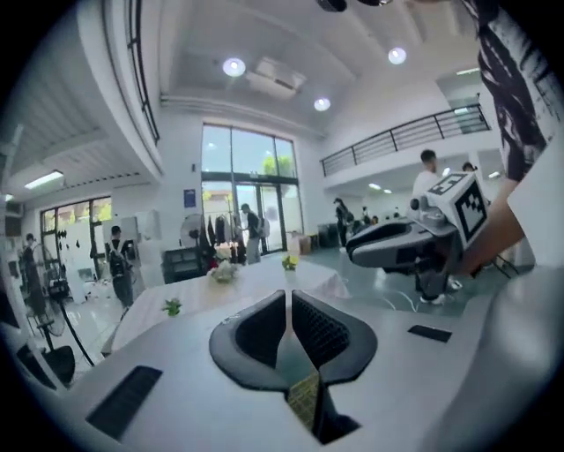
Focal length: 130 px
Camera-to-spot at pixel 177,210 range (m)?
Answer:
2.87 m
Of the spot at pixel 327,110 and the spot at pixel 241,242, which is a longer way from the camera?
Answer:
The spot at pixel 327,110
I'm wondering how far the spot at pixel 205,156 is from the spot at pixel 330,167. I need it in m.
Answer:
4.93 m
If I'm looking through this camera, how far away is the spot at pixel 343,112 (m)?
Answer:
4.42 m
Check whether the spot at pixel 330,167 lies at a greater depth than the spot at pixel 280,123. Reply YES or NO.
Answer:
YES
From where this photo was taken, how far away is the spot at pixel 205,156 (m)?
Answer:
3.47 m
